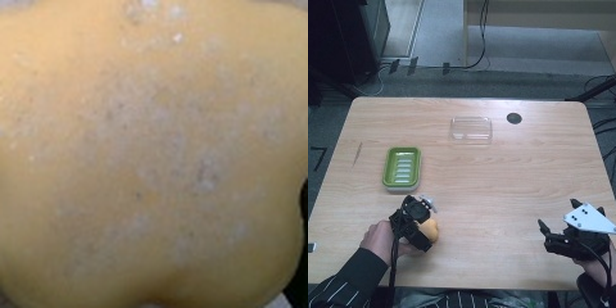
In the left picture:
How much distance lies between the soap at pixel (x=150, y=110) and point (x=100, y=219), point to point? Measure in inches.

0.7 inches

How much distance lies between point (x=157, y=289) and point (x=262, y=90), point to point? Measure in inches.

1.3 inches

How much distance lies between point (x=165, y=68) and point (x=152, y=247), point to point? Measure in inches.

1.0 inches

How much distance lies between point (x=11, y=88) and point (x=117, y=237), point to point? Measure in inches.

1.0 inches

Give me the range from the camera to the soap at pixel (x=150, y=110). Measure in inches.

3.0 inches

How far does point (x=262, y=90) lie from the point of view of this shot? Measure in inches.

3.1 inches

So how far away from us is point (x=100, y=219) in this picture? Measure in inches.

3.0 inches

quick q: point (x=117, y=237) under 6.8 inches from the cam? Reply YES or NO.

YES

